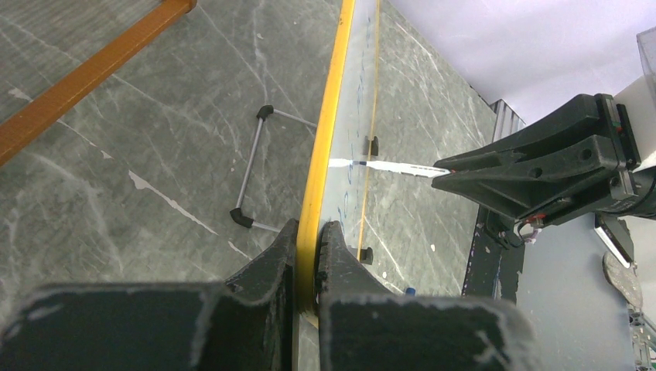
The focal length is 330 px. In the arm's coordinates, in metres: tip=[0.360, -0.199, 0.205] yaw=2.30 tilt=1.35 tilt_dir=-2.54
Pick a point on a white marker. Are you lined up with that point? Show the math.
White marker: at (418, 170)
Where the gripper would land if lowered straight down: (210, 282)
Offset right in the image ≈ 0.128 m
Offset up in the image ≈ 0.086 m
Image right, in the arm's axes = (cos(yaw), sin(yaw)) = (cos(2.30), sin(2.30)) = (-0.666, 0.746)
Image up, in the arm's axes = (-sin(yaw), cos(yaw)) = (-0.746, -0.666)
Move = offset right × image right + offset up × image up = 0.128 × (-0.666, 0.746) + 0.086 × (-0.746, -0.666) = (-0.149, 0.038) m
Target = tip + move = (0.360, -0.199) + (-0.149, 0.038) = (0.211, -0.161) m
Distance to move = √((-0.149)² + 0.038²) = 0.154 m
Lined up (within 0.02 m)? 0.154 ≥ 0.02, so no
